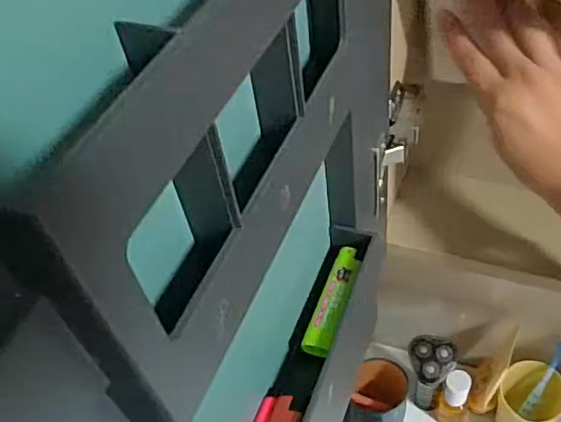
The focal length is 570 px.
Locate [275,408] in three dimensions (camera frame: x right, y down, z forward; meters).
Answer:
(-0.003, 0.105, 0.299)

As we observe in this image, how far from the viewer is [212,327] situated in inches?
7.35

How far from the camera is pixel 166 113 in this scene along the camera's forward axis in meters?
0.153

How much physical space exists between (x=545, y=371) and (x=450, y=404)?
0.132 m

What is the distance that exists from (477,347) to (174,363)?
0.677m

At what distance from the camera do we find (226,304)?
0.195 meters

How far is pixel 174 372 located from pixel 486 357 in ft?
2.225

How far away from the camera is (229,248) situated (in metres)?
0.195

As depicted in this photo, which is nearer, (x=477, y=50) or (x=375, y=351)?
(x=477, y=50)

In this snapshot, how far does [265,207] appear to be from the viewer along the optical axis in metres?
0.218

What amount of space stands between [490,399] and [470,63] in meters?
0.460

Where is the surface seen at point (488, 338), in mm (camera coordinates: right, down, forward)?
(285, 174, 741)

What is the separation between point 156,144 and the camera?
151mm

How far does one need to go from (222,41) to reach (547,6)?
305 mm

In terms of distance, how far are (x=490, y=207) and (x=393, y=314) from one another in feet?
1.047

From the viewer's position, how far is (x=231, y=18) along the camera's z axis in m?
0.173

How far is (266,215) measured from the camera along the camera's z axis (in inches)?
8.65

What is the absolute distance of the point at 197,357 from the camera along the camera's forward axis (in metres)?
0.181

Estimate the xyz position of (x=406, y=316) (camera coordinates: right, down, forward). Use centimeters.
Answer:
(18.2, 15.3, 80.7)
